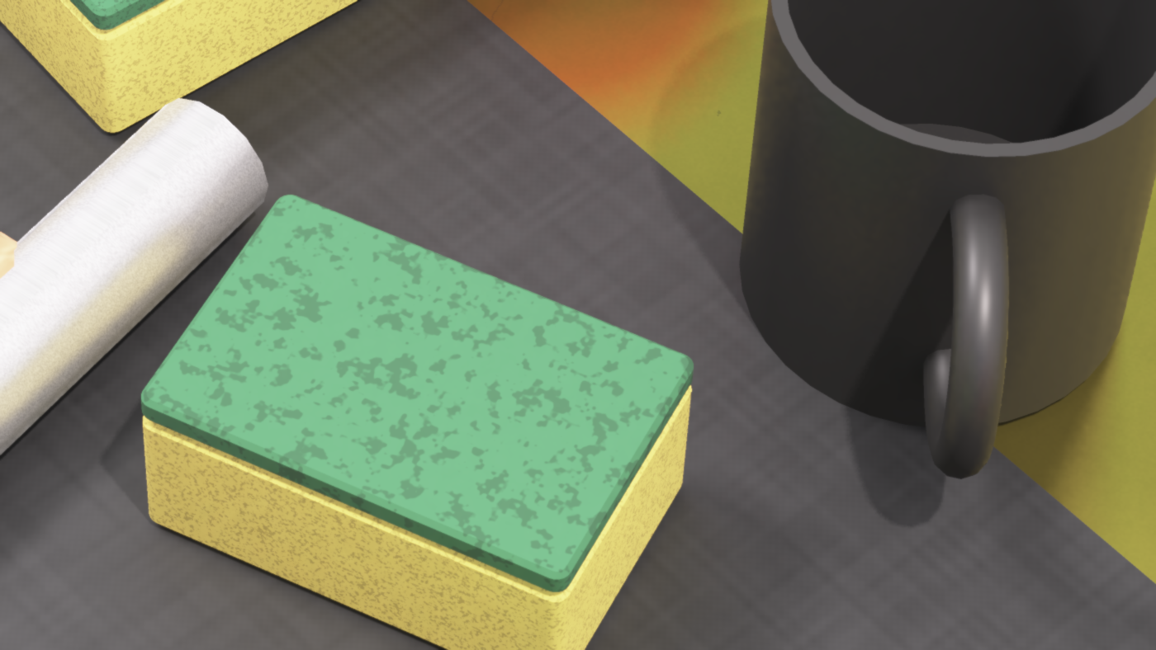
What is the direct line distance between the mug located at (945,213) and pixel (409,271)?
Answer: ~10 centimeters
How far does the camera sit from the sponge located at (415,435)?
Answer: ~76 centimeters
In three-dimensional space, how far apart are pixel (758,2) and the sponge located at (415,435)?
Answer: ~17 centimeters
